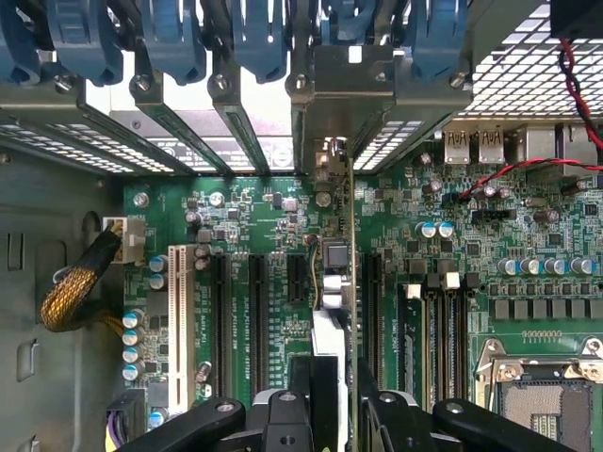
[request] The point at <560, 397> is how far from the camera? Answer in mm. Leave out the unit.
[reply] 202
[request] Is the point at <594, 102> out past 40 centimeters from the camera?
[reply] No.
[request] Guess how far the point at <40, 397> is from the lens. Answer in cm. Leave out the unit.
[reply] 15.0
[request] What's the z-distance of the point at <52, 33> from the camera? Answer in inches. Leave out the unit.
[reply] 3.2
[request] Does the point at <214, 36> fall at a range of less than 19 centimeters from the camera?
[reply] Yes.
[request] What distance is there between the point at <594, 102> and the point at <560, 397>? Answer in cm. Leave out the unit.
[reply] 15.5
